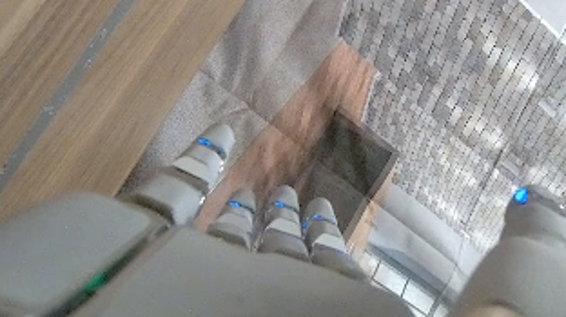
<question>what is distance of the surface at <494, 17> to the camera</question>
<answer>66.0 centimetres</answer>
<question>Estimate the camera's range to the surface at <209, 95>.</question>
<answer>60.8 centimetres</answer>
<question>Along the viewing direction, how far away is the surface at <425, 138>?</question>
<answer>62.9 centimetres</answer>
